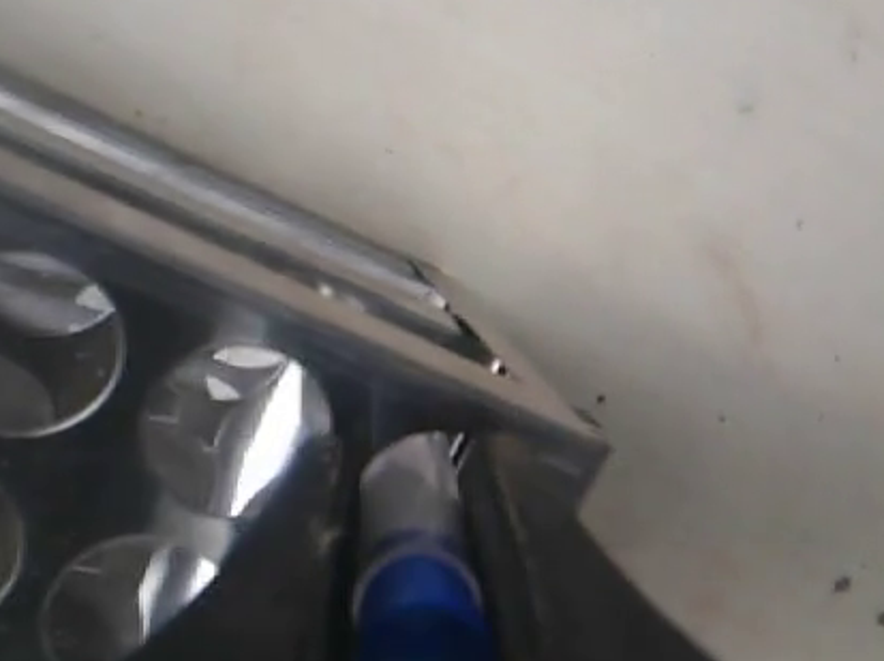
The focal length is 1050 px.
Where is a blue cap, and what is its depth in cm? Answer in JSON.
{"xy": [427, 651], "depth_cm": 8.9}
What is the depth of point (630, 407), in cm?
23.2
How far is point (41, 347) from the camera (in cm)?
11.8
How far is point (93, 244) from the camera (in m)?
0.114
